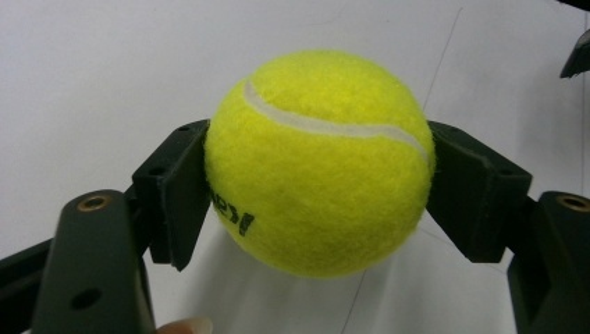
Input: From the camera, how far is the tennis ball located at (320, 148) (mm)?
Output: 72
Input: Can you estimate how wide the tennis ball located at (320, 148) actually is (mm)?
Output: 66
